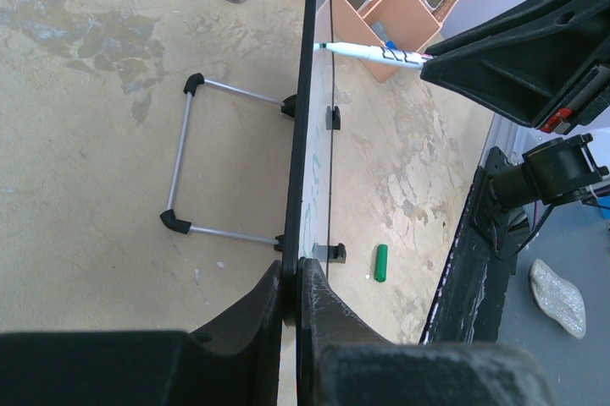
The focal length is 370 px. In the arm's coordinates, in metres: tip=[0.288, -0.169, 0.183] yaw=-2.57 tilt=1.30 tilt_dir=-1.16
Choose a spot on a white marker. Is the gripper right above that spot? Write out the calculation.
White marker: at (378, 54)
Where the gripper would land: (191, 316)
Offset right in the picture ≈ 0.057 m
Offset up in the picture ≈ 0.153 m
Picture right, in the arm's axes = (cos(yaw), sin(yaw)) = (cos(-2.57), sin(-2.57)) = (-0.841, -0.541)
Picture up, in the arm's axes = (-sin(yaw), cos(yaw)) = (0.541, -0.841)
Move = offset right * picture right + offset up * picture up = 0.057 * (-0.841, -0.541) + 0.153 * (0.541, -0.841) = (0.035, -0.160) m
Target = tip + move = (0.288, -0.169) + (0.035, -0.160) = (0.323, -0.329) m
Length of the move = sqrt(0.035^2 + (-0.160)^2) = 0.164 m
Lined up (within 0.02 m)? 0.164 >= 0.02, so no
